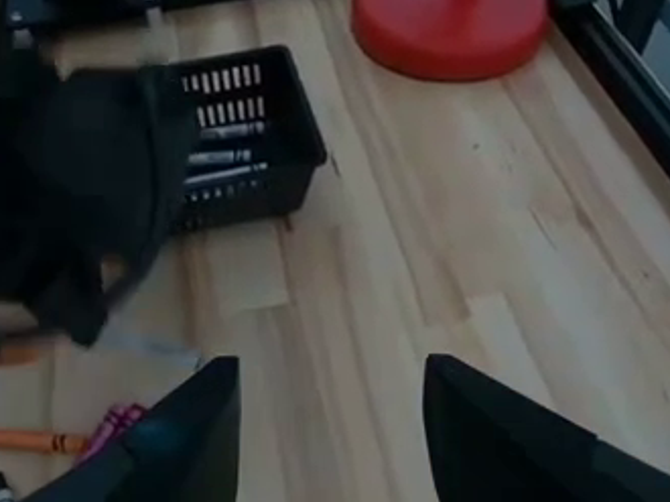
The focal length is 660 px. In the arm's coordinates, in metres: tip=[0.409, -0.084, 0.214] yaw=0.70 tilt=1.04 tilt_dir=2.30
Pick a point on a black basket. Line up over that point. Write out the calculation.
Black basket: pixel (234, 135)
Where the gripper would land: below the picture
Gap right in the picture: about -0.048 m
Gap up in the picture: about 0.300 m
Picture right, in the arm's axes = (cos(yaw), sin(yaw)) = (cos(0.70), sin(0.70)) = (0.765, 0.644)
Picture up, in the arm's axes = (-sin(yaw), cos(yaw)) = (-0.644, 0.765)
Move = gap right * picture right + gap up * picture up = -0.048 * (0.765, 0.644) + 0.300 * (-0.644, 0.765) = (-0.230, 0.199) m
New position = tip + move = (0.409, -0.084) + (-0.230, 0.199) = (0.179, 0.115) m
Length of the move = sqrt((-0.230)^2 + 0.199^2) = 0.304 m
Lined up before moving (within 0.02 m)? 0.304 >= 0.02, so no
